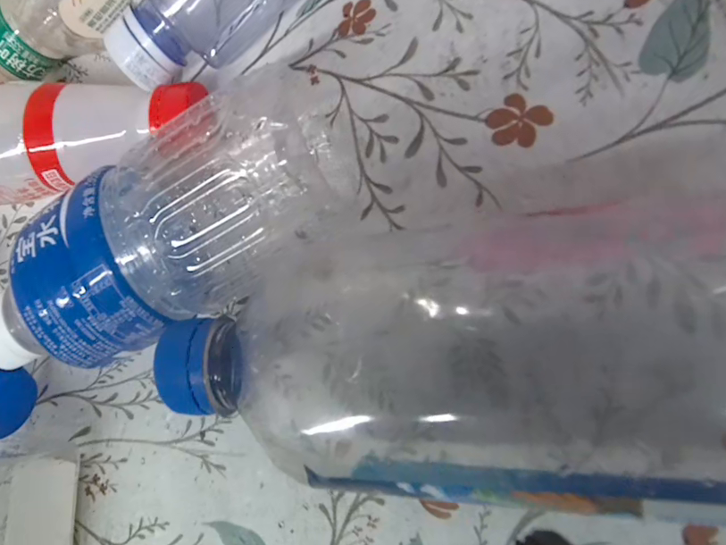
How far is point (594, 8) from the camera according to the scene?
8.31 inches

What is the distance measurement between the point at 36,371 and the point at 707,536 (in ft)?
0.841

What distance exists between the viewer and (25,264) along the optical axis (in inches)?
7.61

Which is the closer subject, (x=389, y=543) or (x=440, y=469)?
(x=440, y=469)

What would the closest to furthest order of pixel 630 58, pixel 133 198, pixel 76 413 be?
pixel 133 198 < pixel 630 58 < pixel 76 413

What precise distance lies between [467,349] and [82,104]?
0.183 metres

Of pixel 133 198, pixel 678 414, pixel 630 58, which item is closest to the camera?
pixel 678 414

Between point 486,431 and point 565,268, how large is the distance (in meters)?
0.037

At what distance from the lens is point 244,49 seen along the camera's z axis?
9.71 inches

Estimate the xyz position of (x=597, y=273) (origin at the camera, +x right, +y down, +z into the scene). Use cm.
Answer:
(4.7, 0.0, 14.0)

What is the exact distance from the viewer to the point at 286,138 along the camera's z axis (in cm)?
18.9

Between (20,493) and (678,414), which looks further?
(20,493)

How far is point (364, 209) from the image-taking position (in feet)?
0.739

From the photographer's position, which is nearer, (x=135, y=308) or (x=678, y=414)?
(x=678, y=414)

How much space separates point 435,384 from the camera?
0.476ft

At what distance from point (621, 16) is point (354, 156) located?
0.307ft

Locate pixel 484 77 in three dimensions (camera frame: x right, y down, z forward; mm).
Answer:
(40, -64, 219)

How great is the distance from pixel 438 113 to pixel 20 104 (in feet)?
0.569

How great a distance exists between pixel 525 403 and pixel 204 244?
0.102 metres

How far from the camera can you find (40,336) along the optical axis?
0.644 feet

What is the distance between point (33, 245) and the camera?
0.194 metres

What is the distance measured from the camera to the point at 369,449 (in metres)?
0.151

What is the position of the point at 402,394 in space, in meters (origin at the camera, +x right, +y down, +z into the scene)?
(0.008, 0.026, 0.147)
